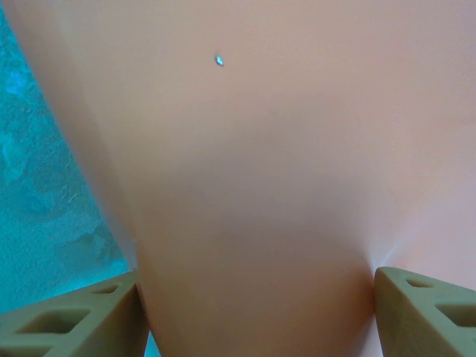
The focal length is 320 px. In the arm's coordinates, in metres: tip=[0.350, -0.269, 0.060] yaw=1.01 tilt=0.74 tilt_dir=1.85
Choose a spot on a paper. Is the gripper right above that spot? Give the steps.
Paper: pixel (268, 136)
Spot straight below the gripper: (259, 284)
Offset right in the picture: about 0.002 m
Offset up in the picture: about 0.044 m
Picture right, in the arm's axes = (cos(yaw), sin(yaw)) = (cos(1.01), sin(1.01)) = (0.532, 0.847)
Picture up, in the arm's axes = (-sin(yaw), cos(yaw)) = (-0.847, 0.532)
Move = offset right * picture right + offset up * picture up = 0.002 * (0.532, 0.847) + 0.044 * (-0.847, 0.532) = (-0.036, 0.025) m
Goal = tip + move = (0.350, -0.269) + (-0.036, 0.025) = (0.314, -0.244) m
Distance to move = sqrt((-0.036)^2 + 0.025^2) = 0.044 m
Lined up (within 0.02 m)? 0.044 >= 0.02, so no
